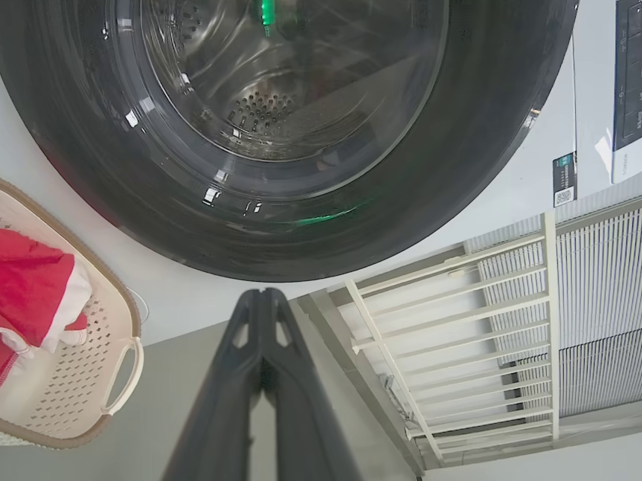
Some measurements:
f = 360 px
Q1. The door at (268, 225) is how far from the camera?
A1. 43.1 centimeters

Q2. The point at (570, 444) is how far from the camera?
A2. 251.5 centimeters

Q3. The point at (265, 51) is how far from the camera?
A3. 39.3 centimeters

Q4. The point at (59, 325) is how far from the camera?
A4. 38.9 centimeters

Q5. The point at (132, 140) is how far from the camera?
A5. 36.6 centimeters

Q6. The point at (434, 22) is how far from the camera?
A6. 35.0 centimeters

